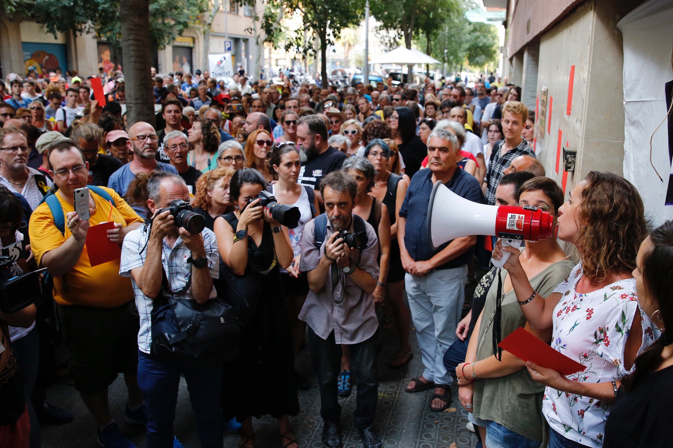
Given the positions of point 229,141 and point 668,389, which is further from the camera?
point 229,141

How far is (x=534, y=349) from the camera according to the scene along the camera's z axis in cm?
185

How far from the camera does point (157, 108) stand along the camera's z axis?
35.1 ft

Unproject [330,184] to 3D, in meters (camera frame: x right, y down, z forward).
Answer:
(-0.04, -0.24, 3.40)

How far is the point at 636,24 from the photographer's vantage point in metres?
2.88

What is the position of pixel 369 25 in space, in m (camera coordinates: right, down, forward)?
(2.59, -15.35, 42.75)

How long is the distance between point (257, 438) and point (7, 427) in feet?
5.03

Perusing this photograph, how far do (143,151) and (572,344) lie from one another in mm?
3838

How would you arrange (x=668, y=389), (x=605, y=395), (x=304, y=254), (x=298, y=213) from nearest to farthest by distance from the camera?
(x=668, y=389) < (x=605, y=395) < (x=298, y=213) < (x=304, y=254)

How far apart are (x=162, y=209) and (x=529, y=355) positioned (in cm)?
186

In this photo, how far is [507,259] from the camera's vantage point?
2204 millimetres

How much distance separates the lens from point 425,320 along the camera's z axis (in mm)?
4201

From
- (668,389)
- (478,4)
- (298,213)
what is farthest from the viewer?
(478,4)

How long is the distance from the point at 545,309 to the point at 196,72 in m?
27.5

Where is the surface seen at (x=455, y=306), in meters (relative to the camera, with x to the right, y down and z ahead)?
(0.85, 0.59, 4.01)

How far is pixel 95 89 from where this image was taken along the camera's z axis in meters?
8.68

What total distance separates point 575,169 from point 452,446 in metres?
2.03

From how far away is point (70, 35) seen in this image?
29.1 metres

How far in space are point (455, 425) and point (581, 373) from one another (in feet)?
6.57

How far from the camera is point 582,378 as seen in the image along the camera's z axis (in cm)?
204

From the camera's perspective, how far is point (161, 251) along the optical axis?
2874mm

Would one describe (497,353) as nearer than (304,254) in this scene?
Yes

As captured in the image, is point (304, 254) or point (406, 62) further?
point (406, 62)
